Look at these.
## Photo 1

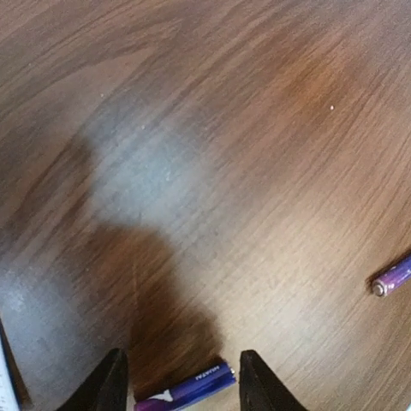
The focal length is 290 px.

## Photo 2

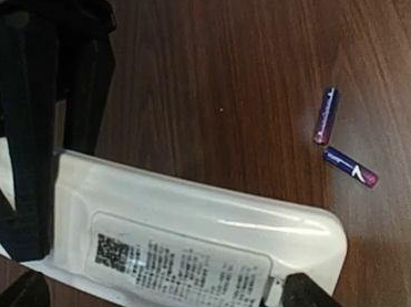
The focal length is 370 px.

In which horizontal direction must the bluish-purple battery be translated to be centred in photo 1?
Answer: left
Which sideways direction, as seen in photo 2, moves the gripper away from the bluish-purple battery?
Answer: left
